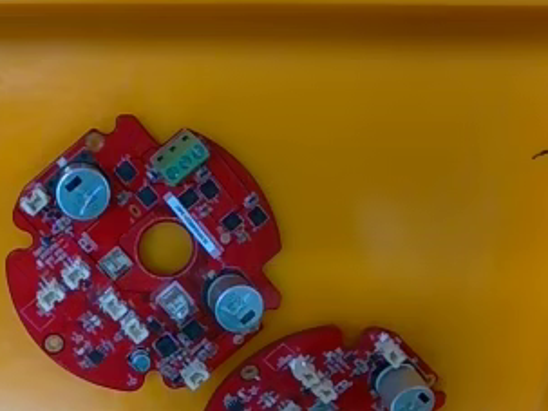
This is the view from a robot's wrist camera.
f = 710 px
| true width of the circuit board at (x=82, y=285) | 9.1 centimeters |
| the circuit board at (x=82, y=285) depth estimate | 23.7 centimeters |
